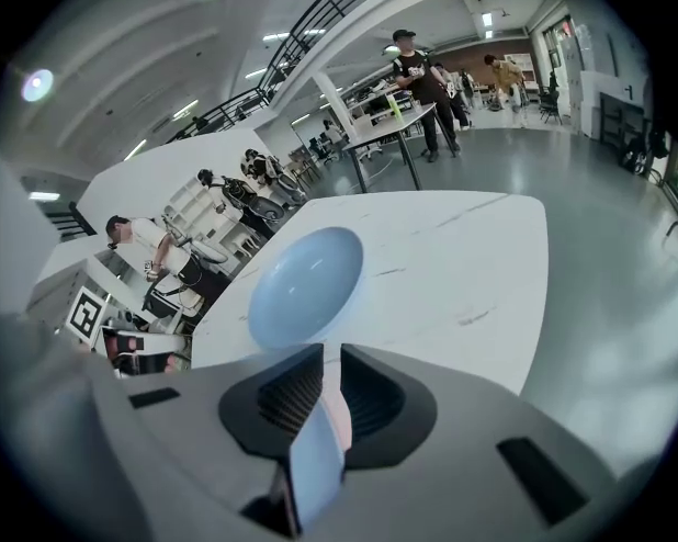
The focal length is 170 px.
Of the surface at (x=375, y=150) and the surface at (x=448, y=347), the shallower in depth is the surface at (x=448, y=347).
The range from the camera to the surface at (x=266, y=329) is 27 centimetres.
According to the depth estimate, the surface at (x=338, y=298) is 25 centimetres from the camera.
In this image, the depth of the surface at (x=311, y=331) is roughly 23 centimetres.
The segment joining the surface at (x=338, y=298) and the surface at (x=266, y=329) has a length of 14 centimetres.
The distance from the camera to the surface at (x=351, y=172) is 320 centimetres.
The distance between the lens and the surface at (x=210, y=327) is 43 centimetres.
